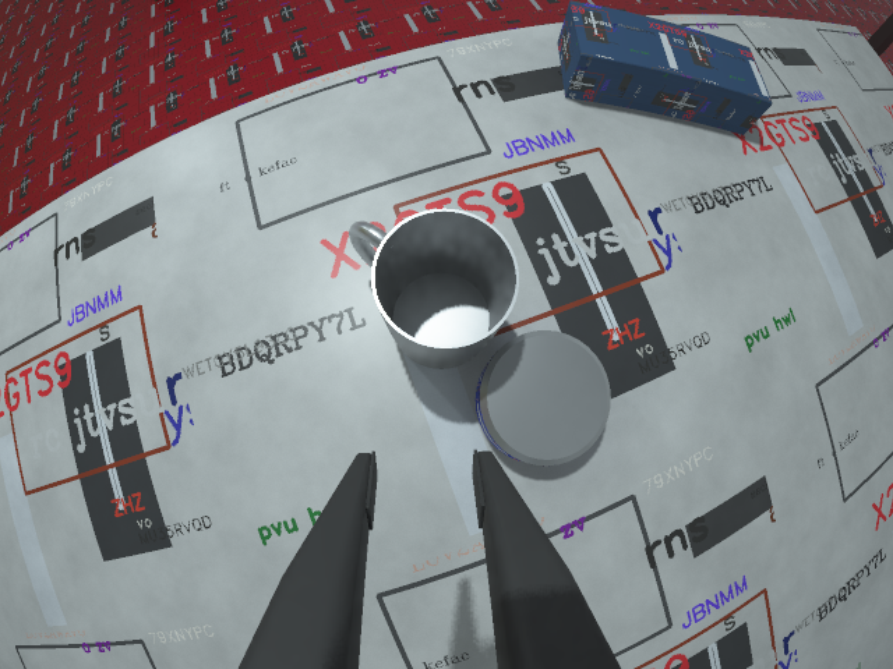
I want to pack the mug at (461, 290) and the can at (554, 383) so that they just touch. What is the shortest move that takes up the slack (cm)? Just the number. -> 0.8
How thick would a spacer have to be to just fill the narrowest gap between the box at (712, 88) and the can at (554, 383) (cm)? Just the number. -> 22.1
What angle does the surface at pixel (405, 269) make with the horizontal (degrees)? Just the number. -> 88
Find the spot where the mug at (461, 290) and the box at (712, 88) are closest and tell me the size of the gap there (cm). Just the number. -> 19.4
